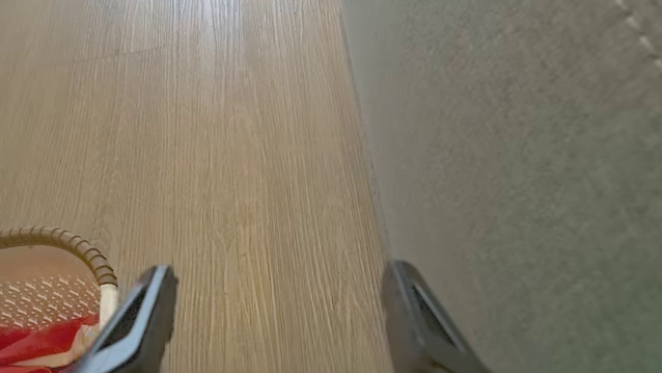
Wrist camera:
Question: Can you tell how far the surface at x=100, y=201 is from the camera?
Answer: Around 49.7 cm

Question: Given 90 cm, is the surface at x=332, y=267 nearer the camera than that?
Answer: Yes

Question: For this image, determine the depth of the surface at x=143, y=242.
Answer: Around 46.9 cm

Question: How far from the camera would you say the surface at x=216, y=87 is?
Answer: Around 57.4 cm

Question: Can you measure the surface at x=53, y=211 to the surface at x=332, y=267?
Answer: Around 29.1 cm

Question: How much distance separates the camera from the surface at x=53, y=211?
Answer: Around 49.4 cm

